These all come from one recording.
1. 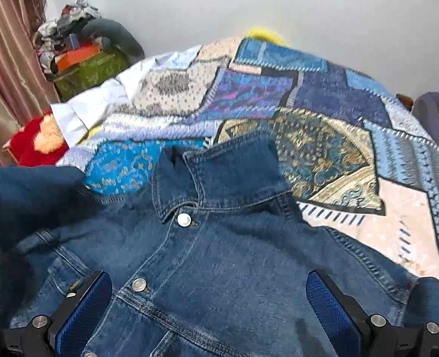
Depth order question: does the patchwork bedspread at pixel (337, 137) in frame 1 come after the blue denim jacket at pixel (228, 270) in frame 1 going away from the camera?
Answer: Yep
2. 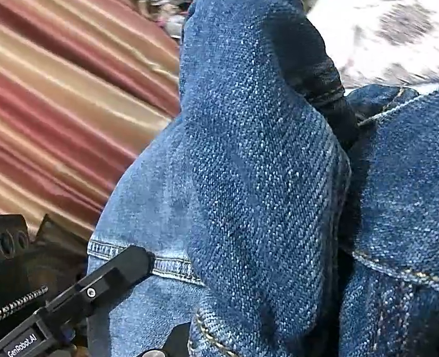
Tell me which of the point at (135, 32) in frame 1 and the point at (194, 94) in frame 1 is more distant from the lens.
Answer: The point at (135, 32) in frame 1
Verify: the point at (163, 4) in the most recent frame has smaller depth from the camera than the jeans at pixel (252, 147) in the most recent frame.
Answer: Nope
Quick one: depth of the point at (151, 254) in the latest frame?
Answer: Roughly 0.166 m
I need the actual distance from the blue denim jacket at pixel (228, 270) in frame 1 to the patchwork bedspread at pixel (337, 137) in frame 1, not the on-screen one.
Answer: Roughly 0.240 m
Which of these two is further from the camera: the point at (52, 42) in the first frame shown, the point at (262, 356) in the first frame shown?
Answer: The point at (52, 42) in the first frame shown
